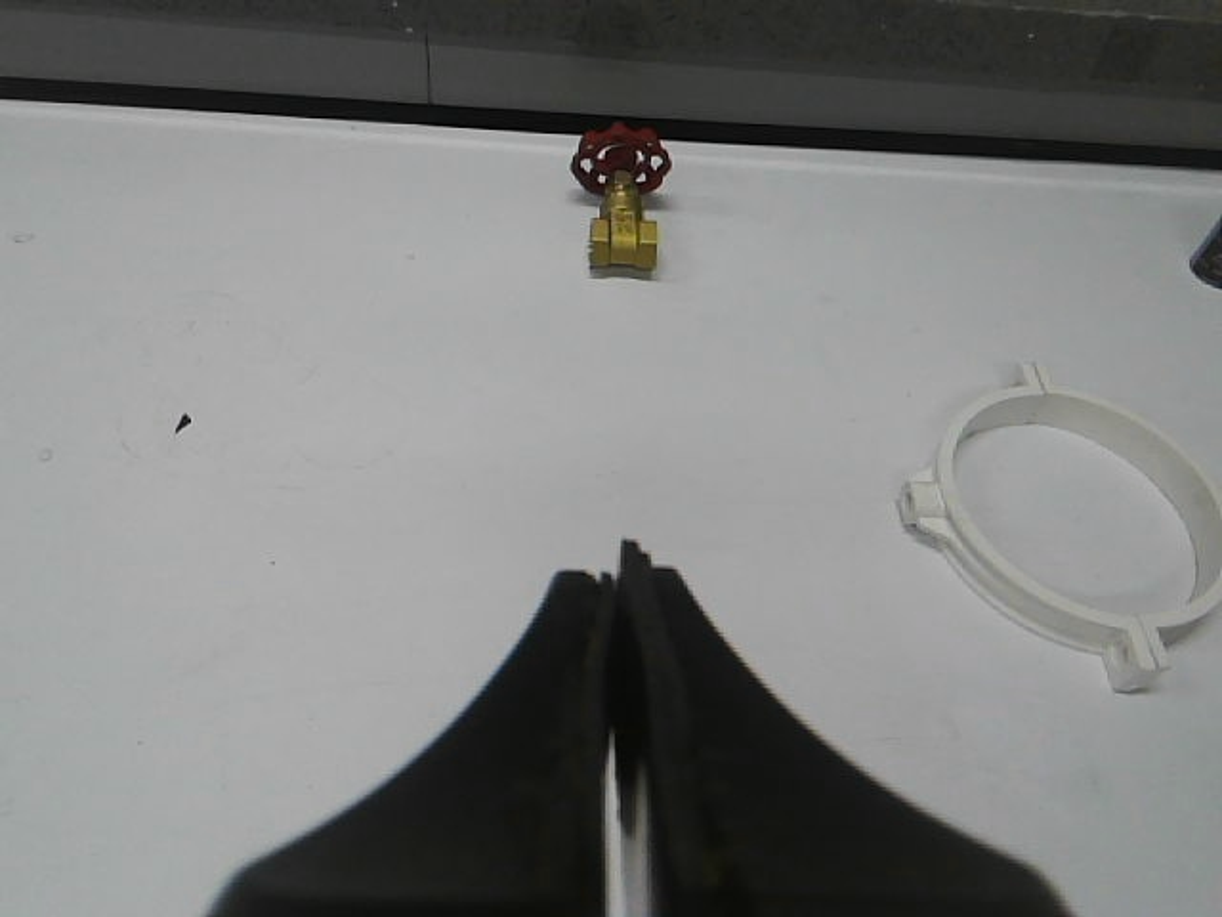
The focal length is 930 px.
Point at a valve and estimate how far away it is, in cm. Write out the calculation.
Location: (621, 163)
Edges: (605, 266), (627, 126)
Span in the image = √((627 - 605)² + (266 - 126)²) = 142 px
True span ≈ 7.5 cm
Distance = focal length · true span / span in the image = 930 · 7.5 / 142 = 49.1 cm
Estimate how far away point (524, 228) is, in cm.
49.7
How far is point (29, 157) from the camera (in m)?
0.50
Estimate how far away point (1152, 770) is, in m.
0.33
